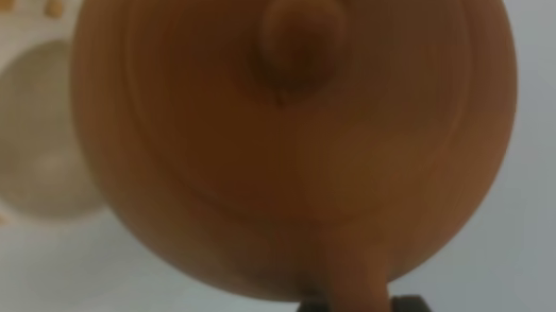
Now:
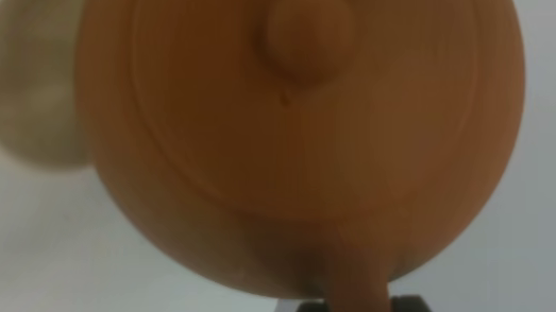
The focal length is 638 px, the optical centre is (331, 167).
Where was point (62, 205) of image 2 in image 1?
[77, 262]
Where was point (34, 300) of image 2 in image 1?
out of view
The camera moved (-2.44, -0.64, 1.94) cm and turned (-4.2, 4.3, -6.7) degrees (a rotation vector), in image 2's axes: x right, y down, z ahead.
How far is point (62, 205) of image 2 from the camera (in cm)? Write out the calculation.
Same point in image 1: (77, 262)
Lens distortion: small
Corrected for the turn = (77, 262) rotated by (4.2, -4.3, 6.7) degrees = (15, 183)
Shift in x = 15 - 62 = -47 px
Pixels from centre = 15 - 331 = -316 px
Depth = (focal length × move right - pixels from centre × move ahead) / shift = (638 × (-2.44) - (-316) × 1.94) / (-47) = (-1556.72 - (-613.04)) / (-47) = -943.68 / (-47) = 20.1 cm
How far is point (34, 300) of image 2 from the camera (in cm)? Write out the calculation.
Same point in image 1: out of view, so can't triangulate
Depth by eye ≈ 20.9 cm
